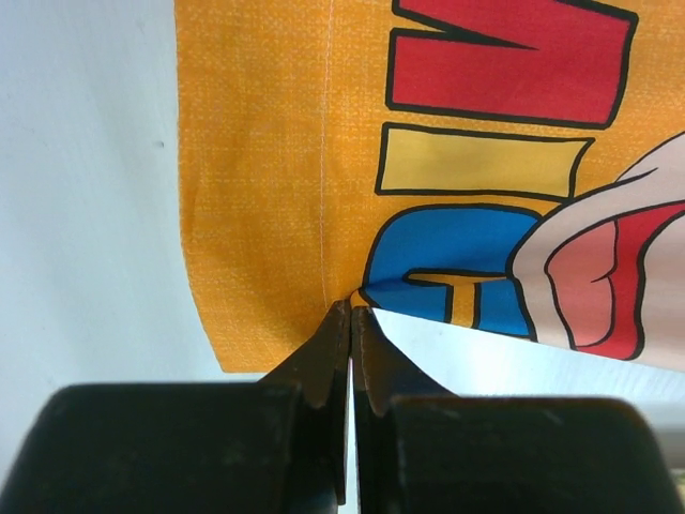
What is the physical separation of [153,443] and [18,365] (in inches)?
10.48

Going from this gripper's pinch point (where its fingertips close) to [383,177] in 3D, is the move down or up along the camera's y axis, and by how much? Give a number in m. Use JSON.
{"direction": "up", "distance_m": 0.046}

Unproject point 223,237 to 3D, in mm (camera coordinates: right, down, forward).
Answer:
(-43, -7, 143)

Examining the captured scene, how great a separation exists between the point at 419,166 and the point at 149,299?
0.463 feet

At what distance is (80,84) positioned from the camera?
148 millimetres

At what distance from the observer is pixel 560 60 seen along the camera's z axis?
0.415 ft

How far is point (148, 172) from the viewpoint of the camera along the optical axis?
164mm

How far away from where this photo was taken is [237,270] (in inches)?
5.83

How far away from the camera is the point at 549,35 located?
0.404 feet

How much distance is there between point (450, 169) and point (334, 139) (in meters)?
0.040

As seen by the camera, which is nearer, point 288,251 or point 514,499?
point 514,499

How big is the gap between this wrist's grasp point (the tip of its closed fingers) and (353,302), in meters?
0.007

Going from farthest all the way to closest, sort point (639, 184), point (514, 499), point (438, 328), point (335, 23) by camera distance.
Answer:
point (438, 328) → point (639, 184) → point (335, 23) → point (514, 499)

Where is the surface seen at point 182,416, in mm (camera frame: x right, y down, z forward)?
(-13, 13, 33)

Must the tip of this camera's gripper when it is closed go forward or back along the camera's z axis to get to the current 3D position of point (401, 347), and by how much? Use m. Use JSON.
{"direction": "forward", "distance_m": 0.052}

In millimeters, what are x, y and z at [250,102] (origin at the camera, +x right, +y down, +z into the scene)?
(-30, -48, 129)

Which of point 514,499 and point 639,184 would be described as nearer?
point 514,499

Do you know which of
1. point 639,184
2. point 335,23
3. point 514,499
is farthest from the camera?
point 639,184

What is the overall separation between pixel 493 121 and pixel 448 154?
0.017 meters

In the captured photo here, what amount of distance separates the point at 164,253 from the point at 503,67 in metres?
0.151

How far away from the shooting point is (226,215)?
14.1cm

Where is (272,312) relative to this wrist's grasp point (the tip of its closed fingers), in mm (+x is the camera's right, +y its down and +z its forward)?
(-29, 1, 5)

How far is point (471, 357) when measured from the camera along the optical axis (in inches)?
7.92

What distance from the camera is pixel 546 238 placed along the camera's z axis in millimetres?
152

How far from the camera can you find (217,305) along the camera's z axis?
0.506 ft

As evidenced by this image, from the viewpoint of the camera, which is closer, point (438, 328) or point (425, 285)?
point (425, 285)

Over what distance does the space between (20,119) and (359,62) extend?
0.428 feet
